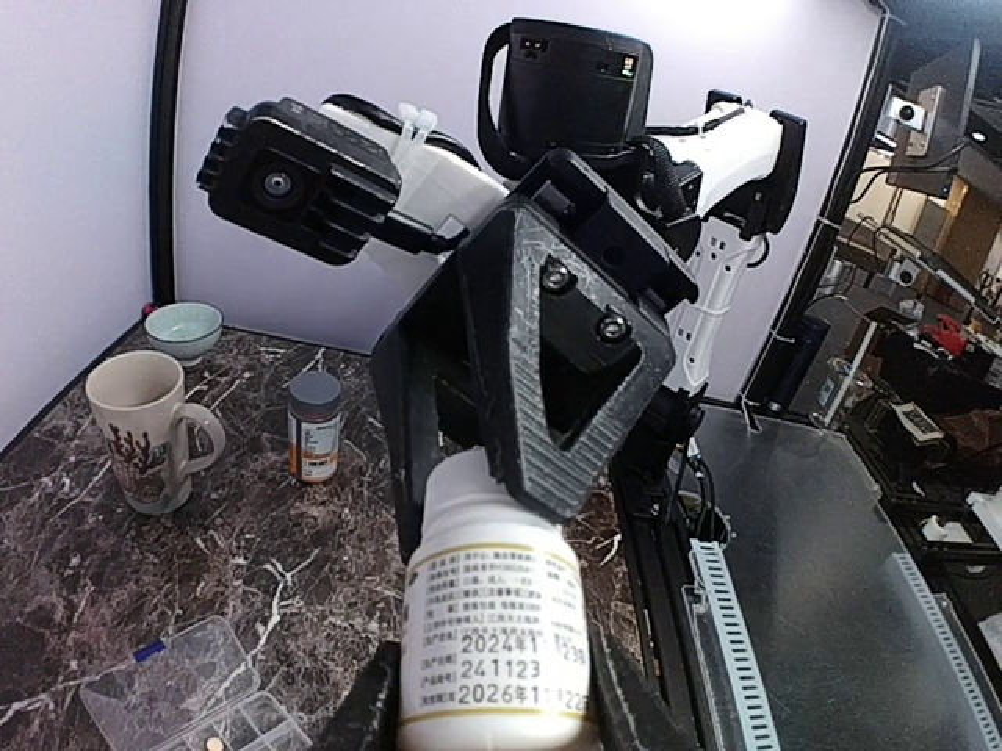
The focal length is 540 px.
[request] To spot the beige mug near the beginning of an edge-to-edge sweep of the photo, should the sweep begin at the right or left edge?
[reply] left
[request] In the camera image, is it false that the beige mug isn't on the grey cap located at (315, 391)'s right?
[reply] no
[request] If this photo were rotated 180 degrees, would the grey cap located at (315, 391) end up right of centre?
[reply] yes
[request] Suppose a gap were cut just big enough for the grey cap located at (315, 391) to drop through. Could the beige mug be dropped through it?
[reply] no
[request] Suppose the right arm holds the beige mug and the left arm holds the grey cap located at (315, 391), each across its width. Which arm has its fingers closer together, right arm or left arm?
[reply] left arm
